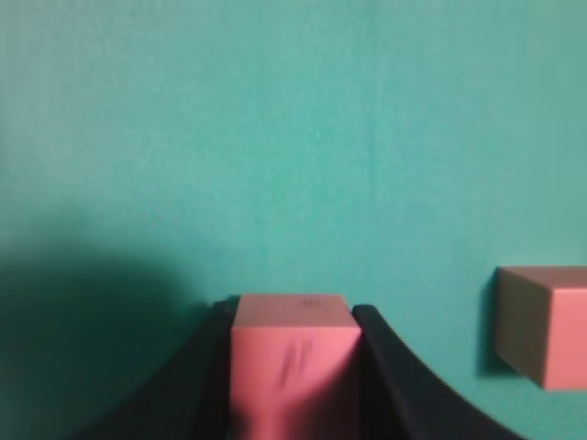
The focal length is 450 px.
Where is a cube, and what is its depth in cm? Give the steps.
Position in the image: (543, 325)
Endpoints: (540, 266), (540, 386)
Size in pixels = 386 - 266 = 120 px
Actual size ≈ 3.7 cm
Distance from the camera = focal length · actual size / size in pixels = 450 · 3.7 / 120 = 13.9 cm
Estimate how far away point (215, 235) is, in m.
0.15
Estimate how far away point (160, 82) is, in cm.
14.0
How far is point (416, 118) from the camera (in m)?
0.14
